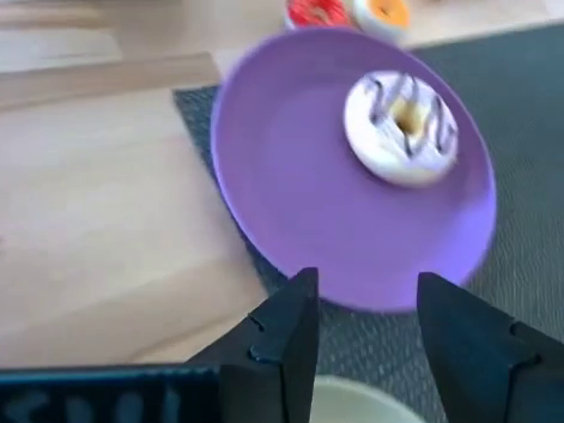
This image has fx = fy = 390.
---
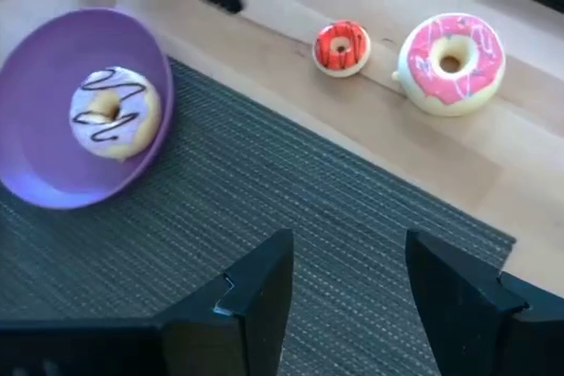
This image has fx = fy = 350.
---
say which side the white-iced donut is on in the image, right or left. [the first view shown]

Right.

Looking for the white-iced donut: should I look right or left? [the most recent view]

Left.

